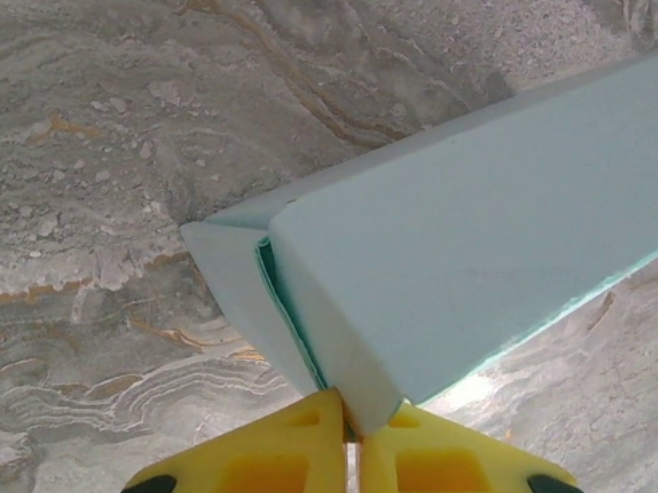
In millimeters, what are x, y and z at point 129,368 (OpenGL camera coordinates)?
(-66, -40, -176)

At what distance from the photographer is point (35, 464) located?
0.168m

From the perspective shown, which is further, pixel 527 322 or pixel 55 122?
pixel 55 122

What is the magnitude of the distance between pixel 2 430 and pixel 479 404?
0.179 meters

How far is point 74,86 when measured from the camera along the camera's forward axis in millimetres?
166

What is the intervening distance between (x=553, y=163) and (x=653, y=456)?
25.1 cm

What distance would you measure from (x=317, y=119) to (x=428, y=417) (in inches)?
5.48

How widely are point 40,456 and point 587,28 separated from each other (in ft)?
0.936

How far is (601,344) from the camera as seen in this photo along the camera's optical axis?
0.257 meters

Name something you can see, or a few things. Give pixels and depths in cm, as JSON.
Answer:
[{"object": "paper box", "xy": [510, 241], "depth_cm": 8.7}]

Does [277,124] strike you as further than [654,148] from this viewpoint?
Yes

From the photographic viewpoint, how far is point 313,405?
8.5 cm

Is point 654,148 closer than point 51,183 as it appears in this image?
Yes

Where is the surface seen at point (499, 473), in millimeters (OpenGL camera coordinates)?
(21, -28, -64)

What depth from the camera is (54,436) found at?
16.9 cm

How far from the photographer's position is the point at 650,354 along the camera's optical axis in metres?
0.270

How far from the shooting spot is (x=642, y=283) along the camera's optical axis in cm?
26.5

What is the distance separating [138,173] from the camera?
0.572 ft
